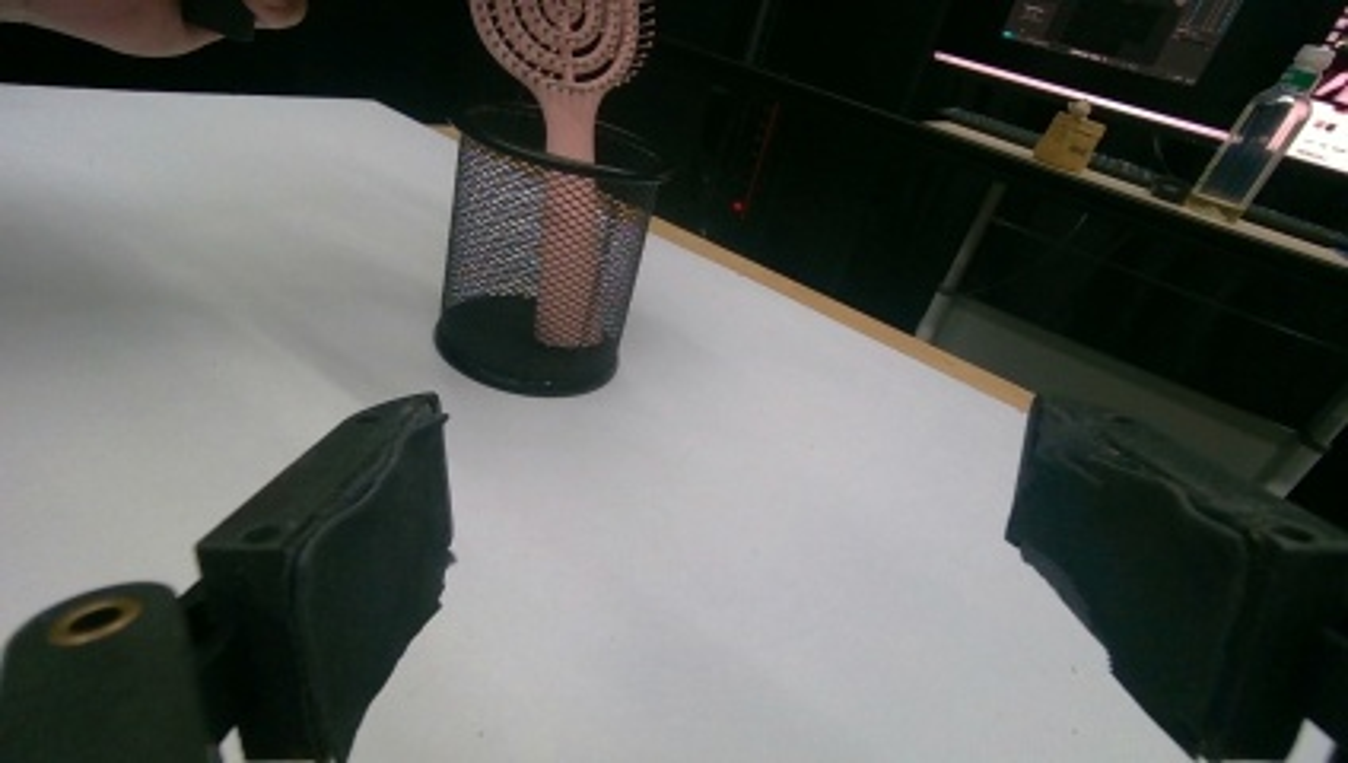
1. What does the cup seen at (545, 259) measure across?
7.5 centimetres wide.
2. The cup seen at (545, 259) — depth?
25.9 centimetres or so.
